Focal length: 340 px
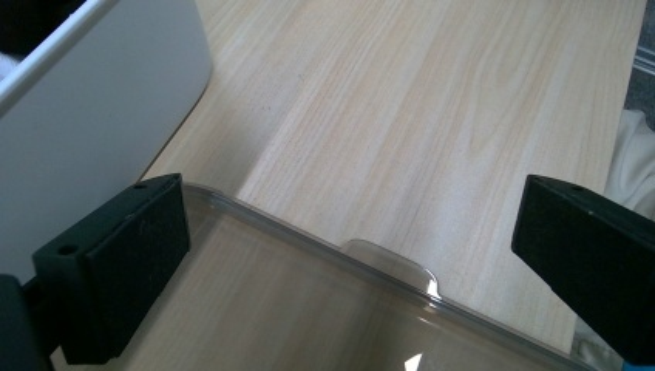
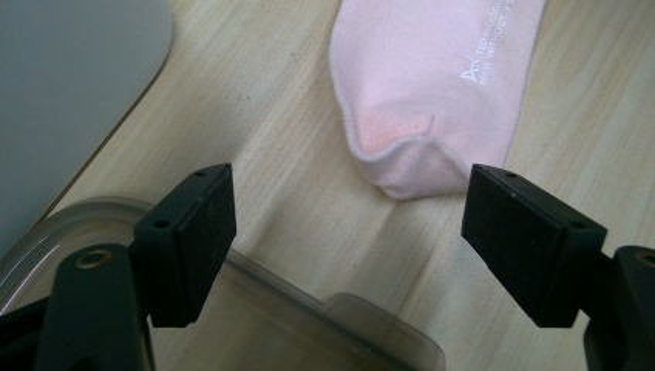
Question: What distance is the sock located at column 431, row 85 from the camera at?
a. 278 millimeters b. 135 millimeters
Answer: b.

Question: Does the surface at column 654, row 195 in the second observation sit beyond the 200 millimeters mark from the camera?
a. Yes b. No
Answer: b.

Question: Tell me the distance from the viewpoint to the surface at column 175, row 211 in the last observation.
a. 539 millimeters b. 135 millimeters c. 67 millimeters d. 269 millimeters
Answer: c.

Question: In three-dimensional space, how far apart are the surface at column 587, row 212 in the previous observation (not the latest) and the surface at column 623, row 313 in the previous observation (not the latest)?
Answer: 20 millimeters

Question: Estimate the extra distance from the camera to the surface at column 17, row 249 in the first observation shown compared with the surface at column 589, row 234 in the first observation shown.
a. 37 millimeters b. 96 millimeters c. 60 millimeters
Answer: a.

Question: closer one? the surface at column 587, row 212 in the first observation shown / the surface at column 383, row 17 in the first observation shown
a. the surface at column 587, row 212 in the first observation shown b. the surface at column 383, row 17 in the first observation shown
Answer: a.

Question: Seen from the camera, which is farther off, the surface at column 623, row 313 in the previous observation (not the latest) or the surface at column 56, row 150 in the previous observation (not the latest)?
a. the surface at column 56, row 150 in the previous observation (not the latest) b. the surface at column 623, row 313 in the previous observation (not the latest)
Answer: a.

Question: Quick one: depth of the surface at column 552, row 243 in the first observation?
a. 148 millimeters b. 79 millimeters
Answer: b.

